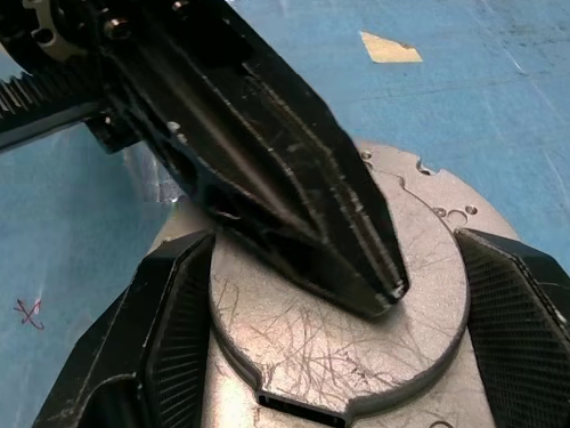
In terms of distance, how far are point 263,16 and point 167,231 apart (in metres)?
0.16

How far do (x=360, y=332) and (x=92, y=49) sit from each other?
0.08m

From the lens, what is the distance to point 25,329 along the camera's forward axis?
123 millimetres

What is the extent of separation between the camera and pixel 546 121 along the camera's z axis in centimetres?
18.4

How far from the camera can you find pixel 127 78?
0.08 meters

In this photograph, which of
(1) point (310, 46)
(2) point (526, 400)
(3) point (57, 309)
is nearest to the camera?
(2) point (526, 400)

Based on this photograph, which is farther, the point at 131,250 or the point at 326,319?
the point at 131,250

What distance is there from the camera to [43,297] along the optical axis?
5.08 inches

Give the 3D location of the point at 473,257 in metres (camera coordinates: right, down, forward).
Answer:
(0.039, 0.009, 0.093)

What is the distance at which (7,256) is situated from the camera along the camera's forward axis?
0.449 ft

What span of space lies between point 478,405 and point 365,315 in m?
0.03

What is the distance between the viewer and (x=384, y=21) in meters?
0.22

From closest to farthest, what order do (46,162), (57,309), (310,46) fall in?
1. (57,309)
2. (46,162)
3. (310,46)

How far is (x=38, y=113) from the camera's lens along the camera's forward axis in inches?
3.44

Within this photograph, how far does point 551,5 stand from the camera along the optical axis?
0.790 feet

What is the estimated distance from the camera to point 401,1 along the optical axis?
0.24 meters

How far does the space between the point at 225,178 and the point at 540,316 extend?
0.06m

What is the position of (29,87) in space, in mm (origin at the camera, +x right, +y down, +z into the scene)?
(-50, -25, 87)

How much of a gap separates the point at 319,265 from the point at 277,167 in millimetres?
18

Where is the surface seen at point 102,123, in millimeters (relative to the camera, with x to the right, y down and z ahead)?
(-41, -20, 101)

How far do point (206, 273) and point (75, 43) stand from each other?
57 mm

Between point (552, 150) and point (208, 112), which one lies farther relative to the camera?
point (552, 150)
